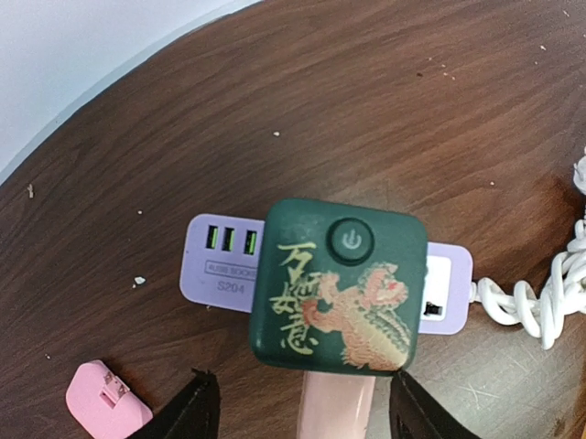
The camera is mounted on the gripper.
Query: With x increasing toward the image's left edge, which of the dark green cube plug or the purple power strip has the larger x?
Result: The purple power strip.
Query: If every pixel's x is replaced by the image width minus x, which side of the dark green cube plug does the purple power strip land on, left or right?
Result: Right.
